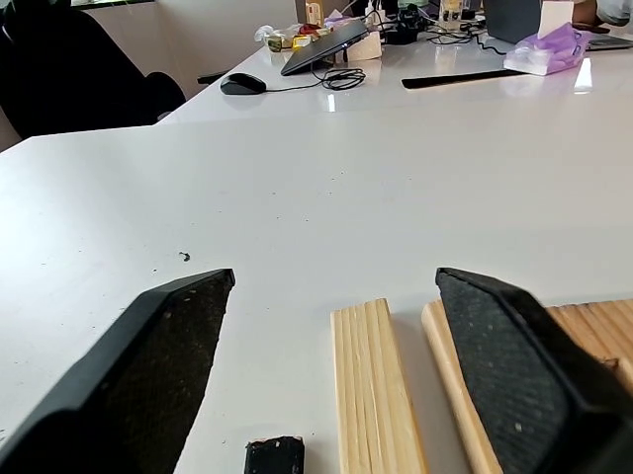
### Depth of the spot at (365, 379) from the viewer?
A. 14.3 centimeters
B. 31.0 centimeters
A

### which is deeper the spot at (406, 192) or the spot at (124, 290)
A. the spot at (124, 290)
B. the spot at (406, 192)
B

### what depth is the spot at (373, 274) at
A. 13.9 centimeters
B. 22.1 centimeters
B

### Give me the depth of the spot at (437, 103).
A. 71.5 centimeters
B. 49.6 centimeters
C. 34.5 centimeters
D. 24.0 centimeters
B

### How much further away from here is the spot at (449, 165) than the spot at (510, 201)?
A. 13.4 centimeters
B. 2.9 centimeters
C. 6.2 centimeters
C

